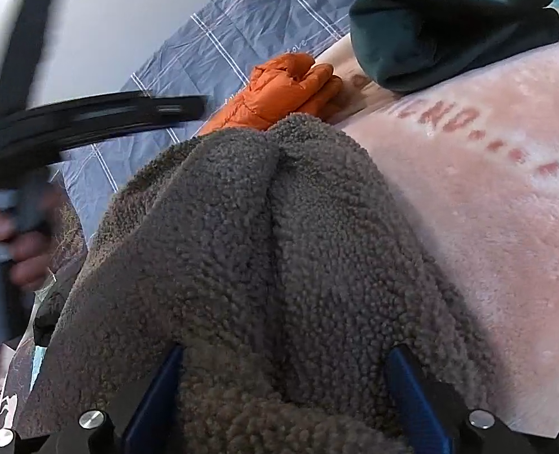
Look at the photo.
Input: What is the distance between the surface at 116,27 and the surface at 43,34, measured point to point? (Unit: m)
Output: 1.279 m.
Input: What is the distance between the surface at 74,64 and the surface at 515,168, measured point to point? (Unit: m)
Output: 1.558 m.
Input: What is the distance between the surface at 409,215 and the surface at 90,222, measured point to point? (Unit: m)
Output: 1.383 m.
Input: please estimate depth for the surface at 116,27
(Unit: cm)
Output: 110.5 cm.
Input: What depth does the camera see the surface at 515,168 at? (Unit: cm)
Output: 17.0 cm.
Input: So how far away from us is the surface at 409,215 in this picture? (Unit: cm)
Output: 21.9 cm.
